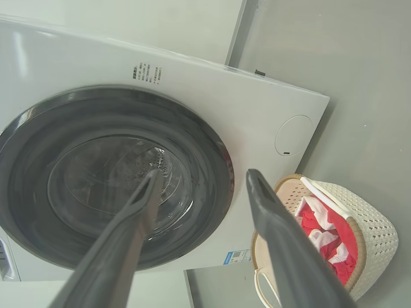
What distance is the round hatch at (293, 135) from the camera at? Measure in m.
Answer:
Roughly 0.515 m from the viewpoint.
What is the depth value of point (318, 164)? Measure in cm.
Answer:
Roughly 53.8 cm from the viewpoint.
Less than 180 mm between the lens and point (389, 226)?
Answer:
No.
